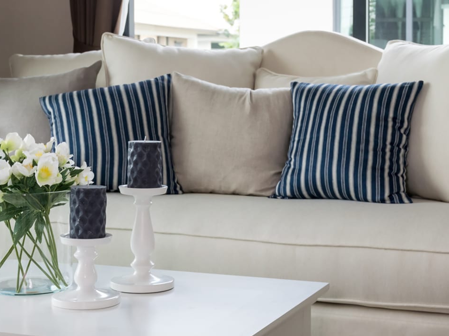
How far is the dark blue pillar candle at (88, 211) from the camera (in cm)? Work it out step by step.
Endpoints: (88, 185), (88, 239)
True span ≈ 10.6 cm
Span in the image = 239 − 185 = 54 px
Focal length ≈ 1300 px
Distance = focal length × true span / span in the image = 1300 × 10.6 / 54 = 255.2 cm
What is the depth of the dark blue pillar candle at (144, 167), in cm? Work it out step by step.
Endpoints: (145, 139), (145, 188)
True span ≈ 10.1 cm
Span in the image = 188 − 139 = 49 px
Distance = focal length × true span / span in the image = 1300 × 10.1 / 49 = 268.0 cm
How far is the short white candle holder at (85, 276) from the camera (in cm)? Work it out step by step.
Endpoints: (85, 239), (85, 310)
True span ≈ 14.1 cm
Span in the image = 310 − 239 = 71 px
Distance = focal length × true span / span in the image = 1300 × 14.1 / 71 = 258.2 cm
